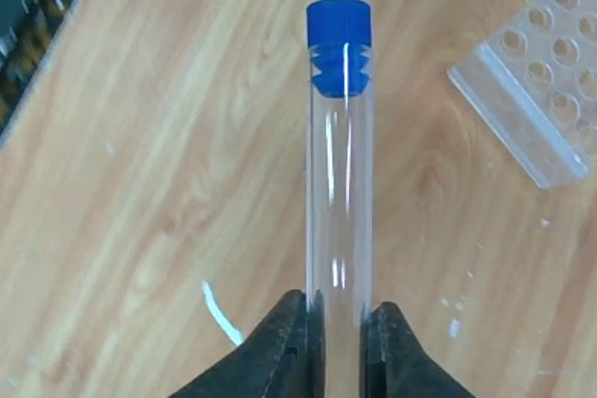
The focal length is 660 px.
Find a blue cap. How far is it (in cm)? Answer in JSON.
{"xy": [336, 14], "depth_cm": 12.3}
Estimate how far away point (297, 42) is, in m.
0.301
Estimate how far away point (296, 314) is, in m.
0.129
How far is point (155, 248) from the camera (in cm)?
27.9
